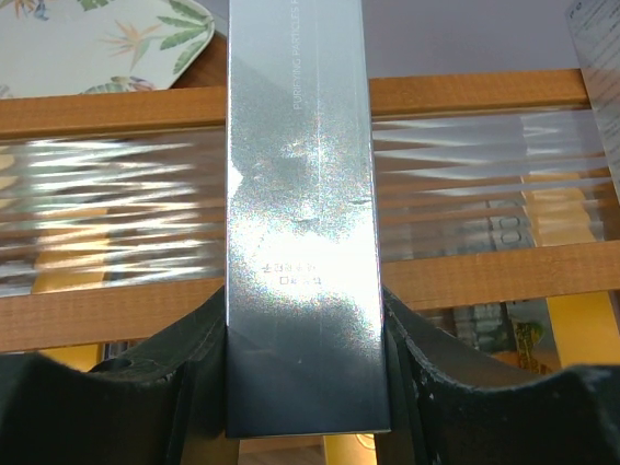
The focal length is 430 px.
**Question:** I want the depth gap: how far behind the surface at column 420, row 430 is the surface at column 252, row 312? Report lengths in millimeters. Reply in plain English.
**Answer:** Around 22 millimeters, I think.

**Question:** Say the depth of the surface at column 106, row 9. Report lengths in millimeters. Reply in plain English.
**Answer:** It's roughly 545 millimeters from the lens.

**Question:** Estimate the true distance between the surface at column 380, row 27 and the surface at column 420, row 430. Report lengths in millimeters. Reply in plain English.
**Answer:** Roughly 422 millimeters.

**Question:** What depth does the camera see the surface at column 380, row 27 at? Report lengths in millimeters. Reply in plain English.
**Answer:** Depth: 426 millimeters.

**Question:** Out of the surface at column 71, row 301 and the surface at column 582, row 184, which one is the farther away? Reply in plain English.
**Answer:** The surface at column 582, row 184, by depth.

